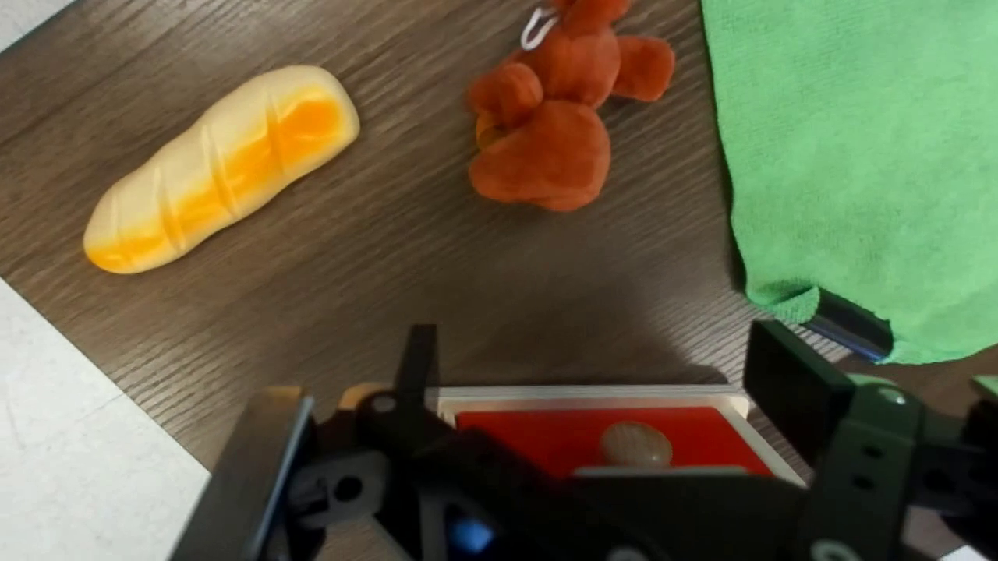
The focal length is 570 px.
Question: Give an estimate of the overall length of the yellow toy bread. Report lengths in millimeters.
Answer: 102mm

